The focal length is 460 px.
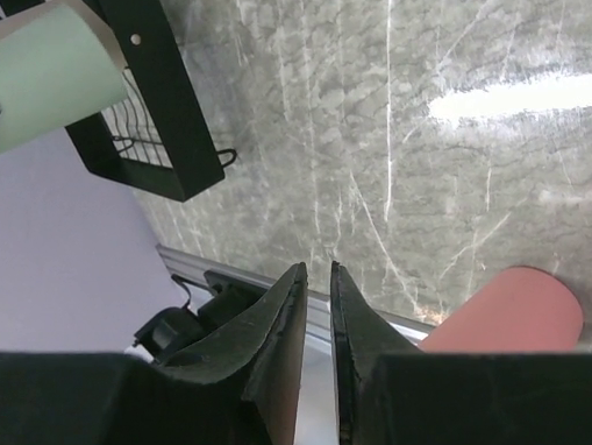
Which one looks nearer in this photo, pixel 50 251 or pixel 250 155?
pixel 250 155

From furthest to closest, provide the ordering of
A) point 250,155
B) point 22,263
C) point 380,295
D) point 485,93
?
point 22,263, point 250,155, point 380,295, point 485,93

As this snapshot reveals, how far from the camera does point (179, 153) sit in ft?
1.425

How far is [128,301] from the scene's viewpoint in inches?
34.31

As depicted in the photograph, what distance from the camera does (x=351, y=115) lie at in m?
0.328

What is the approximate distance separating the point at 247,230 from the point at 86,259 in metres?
0.403

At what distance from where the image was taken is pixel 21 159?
74.9 cm

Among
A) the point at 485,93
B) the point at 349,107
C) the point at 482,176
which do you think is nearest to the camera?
the point at 485,93

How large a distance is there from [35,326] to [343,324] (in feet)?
2.733

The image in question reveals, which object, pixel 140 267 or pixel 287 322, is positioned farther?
pixel 140 267

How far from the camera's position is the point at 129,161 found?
65.4cm

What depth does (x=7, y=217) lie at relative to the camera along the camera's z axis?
74.6 cm

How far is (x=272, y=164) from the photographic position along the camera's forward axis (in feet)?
1.445

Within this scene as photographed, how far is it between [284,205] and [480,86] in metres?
0.257

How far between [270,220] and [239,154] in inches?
3.13

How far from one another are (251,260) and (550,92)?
17.34 inches

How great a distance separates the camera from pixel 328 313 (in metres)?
0.517

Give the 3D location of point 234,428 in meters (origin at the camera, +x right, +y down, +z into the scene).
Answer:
(-0.008, 0.026, 0.058)

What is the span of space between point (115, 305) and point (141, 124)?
0.391 metres

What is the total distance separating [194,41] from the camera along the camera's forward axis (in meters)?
0.430

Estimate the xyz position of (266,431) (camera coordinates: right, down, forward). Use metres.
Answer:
(-0.005, 0.037, 0.081)

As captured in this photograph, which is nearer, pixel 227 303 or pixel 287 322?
pixel 287 322

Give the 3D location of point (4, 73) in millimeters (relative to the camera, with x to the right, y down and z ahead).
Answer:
(-215, -110, 351)
